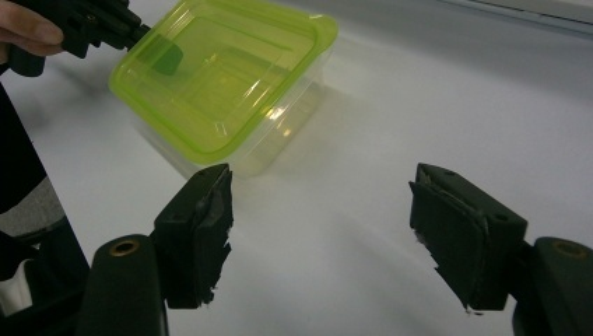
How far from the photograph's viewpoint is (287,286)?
0.168 meters

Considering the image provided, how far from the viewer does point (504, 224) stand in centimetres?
6.6

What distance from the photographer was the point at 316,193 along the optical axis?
0.612 ft

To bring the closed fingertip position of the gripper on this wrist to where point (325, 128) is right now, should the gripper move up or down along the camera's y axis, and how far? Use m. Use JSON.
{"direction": "up", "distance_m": 0.033}

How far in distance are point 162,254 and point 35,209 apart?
5.423ft

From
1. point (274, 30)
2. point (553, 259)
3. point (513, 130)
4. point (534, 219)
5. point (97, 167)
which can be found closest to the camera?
point (553, 259)

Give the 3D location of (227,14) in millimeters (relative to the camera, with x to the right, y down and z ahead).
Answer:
(-52, -116, 229)

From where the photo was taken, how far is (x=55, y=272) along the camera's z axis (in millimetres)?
328

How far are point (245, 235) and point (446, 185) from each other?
0.441 feet

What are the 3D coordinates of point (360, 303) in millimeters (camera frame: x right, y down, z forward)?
(32, 68, 153)

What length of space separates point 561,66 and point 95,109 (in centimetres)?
37.9

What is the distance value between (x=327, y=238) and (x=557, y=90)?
149 millimetres

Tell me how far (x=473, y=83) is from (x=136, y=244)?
0.196m

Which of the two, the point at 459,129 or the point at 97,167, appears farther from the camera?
the point at 97,167

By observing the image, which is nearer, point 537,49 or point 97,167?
point 537,49

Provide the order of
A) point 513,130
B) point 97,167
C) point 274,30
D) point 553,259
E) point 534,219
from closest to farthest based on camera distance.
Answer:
1. point 553,259
2. point 534,219
3. point 513,130
4. point 274,30
5. point 97,167

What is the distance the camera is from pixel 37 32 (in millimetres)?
236

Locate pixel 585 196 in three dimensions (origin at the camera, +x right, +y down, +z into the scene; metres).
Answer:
(0.134, 0.013, 0.140)

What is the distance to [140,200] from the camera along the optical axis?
0.233 m

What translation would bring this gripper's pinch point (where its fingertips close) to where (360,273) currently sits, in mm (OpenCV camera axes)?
(25, 49, 46)

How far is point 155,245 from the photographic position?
0.228ft

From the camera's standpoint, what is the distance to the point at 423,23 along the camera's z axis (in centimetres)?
21.5

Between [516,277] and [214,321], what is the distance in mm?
156

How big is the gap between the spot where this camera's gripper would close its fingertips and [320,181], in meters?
0.077

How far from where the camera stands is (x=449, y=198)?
81mm

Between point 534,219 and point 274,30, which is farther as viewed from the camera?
point 274,30

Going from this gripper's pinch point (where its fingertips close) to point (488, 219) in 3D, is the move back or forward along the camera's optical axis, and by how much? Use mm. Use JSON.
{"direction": "back", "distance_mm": 45}
